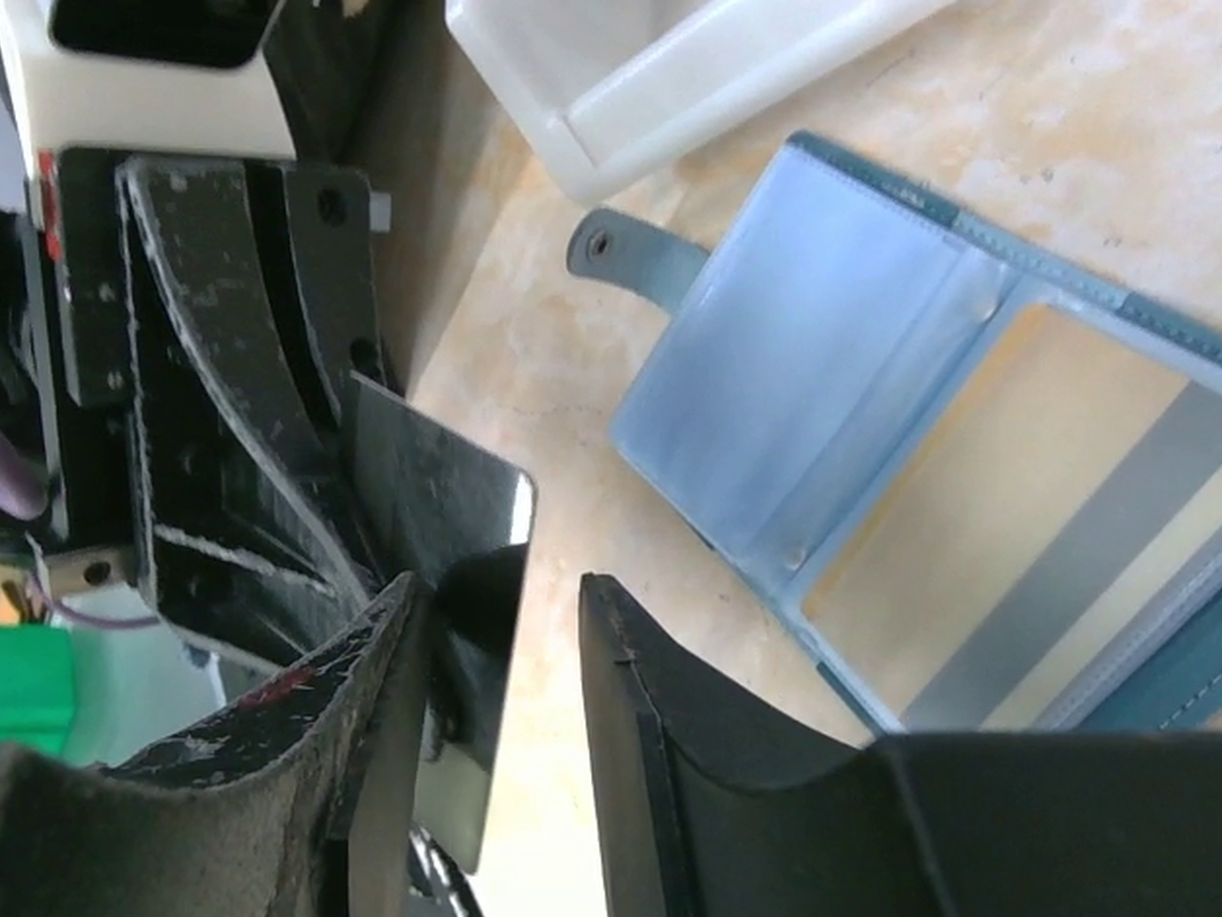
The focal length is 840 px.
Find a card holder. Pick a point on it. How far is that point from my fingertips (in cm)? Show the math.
Where the fingertips would meet: at (507, 589), depth ≈ 14.9 cm
Card holder: at (1006, 477), depth ≈ 17.0 cm
Forward = object depth - fingertip depth = 17.0 - 14.9 = 2.1 cm
Right of the fingertips ≈ 10.1 cm
Down from the fingertips ≈ -1.9 cm
Distance = sqrt(forward^2 + right^2 + down^2) = sqrt(2.1^2 + 10.1^2 + (-1.9)^2) = 10.5 cm
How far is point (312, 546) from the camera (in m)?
0.167
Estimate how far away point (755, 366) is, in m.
0.219
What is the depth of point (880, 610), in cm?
18.7
